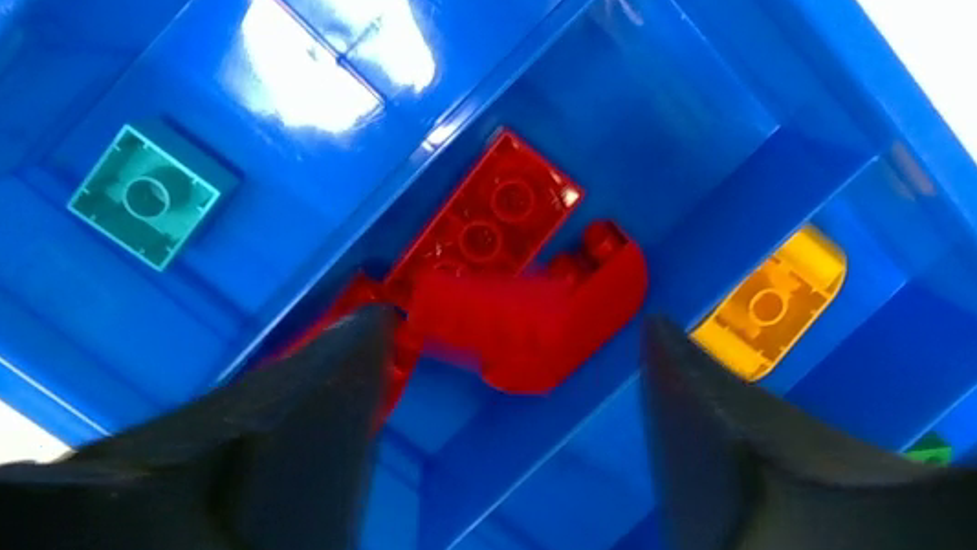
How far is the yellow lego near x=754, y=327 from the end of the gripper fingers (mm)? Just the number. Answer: 121
